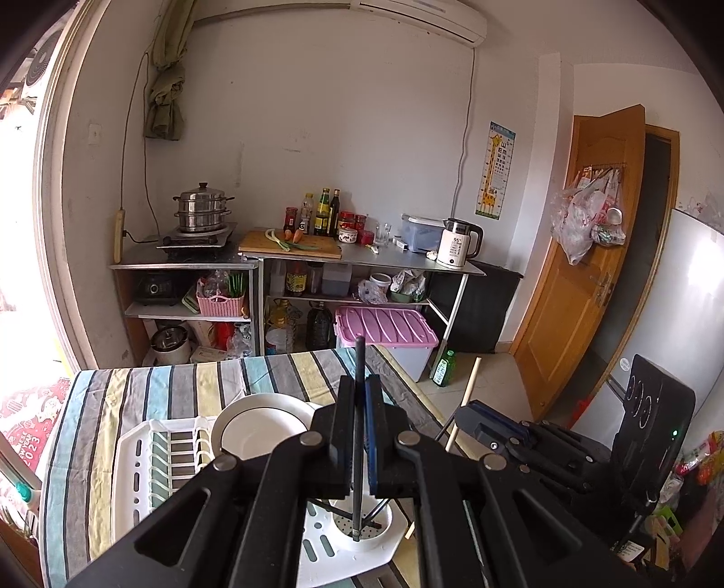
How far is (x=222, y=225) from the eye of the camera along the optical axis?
45.91 inches

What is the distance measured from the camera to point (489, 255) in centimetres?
188.4

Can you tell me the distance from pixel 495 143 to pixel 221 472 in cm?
207.9

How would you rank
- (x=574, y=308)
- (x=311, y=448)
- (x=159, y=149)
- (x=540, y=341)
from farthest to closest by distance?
(x=540, y=341), (x=574, y=308), (x=159, y=149), (x=311, y=448)

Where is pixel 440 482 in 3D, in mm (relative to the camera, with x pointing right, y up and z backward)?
(22, -44, -60)

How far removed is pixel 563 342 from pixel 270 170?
195.9cm

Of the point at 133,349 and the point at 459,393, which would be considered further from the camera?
the point at 459,393

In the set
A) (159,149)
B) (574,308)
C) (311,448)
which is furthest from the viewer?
(574,308)

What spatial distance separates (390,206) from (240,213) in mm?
868

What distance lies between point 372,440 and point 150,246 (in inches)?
59.07

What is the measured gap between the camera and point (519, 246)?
5.890 feet

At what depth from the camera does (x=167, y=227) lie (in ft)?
4.20

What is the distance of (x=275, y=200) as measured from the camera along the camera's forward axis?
140.3 cm

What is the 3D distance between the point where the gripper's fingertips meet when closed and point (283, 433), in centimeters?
27.5

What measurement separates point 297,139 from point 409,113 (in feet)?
2.20

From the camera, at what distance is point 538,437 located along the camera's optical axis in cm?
15.7

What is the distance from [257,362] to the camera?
544mm

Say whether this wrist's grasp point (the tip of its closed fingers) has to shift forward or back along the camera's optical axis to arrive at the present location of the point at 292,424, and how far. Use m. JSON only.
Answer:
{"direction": "forward", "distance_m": 0.219}

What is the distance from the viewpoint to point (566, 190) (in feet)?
3.87

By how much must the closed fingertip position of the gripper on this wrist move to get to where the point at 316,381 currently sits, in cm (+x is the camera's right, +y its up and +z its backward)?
(-7.9, -10.3, -40.0)

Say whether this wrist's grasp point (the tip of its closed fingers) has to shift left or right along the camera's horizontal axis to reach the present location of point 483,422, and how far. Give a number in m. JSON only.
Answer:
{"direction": "right", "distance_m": 0.086}

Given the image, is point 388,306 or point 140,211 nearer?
point 140,211

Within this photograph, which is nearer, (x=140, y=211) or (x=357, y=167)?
(x=140, y=211)

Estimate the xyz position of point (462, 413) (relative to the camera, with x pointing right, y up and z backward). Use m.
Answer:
(0.074, -0.073, -0.179)

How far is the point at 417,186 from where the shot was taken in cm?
153.0

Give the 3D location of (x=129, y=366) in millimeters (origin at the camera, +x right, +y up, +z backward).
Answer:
(-1195, -288, -1072)

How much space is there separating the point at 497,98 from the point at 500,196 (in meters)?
0.73
